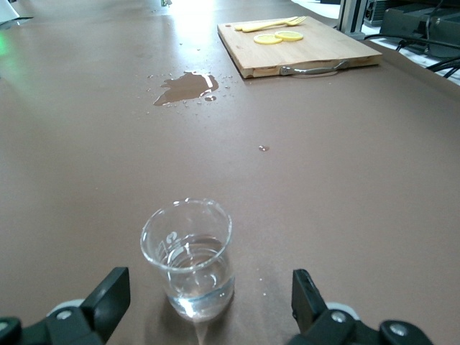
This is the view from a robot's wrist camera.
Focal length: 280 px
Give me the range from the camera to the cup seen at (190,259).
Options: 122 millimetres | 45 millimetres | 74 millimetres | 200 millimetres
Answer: 200 millimetres
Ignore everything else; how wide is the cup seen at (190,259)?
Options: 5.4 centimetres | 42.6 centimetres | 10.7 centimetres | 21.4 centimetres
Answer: 5.4 centimetres
